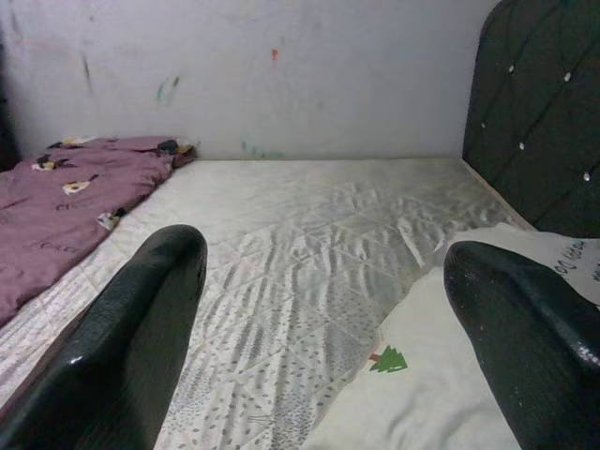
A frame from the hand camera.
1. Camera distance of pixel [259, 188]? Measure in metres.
1.250
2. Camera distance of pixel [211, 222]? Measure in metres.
1.042
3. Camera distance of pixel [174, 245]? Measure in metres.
0.086
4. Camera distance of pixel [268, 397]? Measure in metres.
0.543
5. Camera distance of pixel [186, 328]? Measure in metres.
0.090
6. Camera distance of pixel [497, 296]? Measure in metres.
0.079
